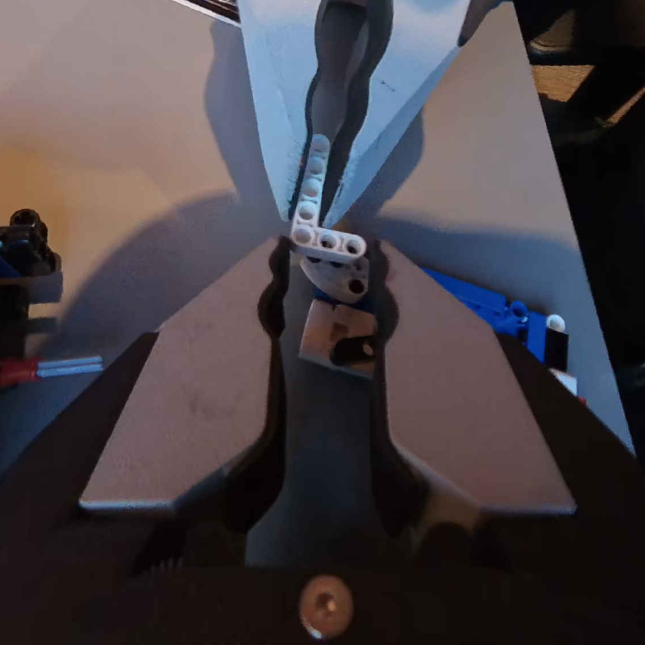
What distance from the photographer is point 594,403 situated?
18.2cm

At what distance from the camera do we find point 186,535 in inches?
2.64

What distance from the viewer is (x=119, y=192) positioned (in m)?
0.160

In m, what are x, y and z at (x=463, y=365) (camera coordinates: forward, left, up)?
(0.087, -0.027, -0.007)

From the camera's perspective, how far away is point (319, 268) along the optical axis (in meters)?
0.148

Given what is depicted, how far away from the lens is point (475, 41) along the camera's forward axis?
0.731ft

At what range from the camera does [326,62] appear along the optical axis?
0.651 ft

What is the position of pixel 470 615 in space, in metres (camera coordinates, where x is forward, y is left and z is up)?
(0.052, -0.016, -0.031)

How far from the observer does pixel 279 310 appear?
0.111 m

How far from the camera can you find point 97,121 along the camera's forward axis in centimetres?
16.5

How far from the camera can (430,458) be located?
71 millimetres
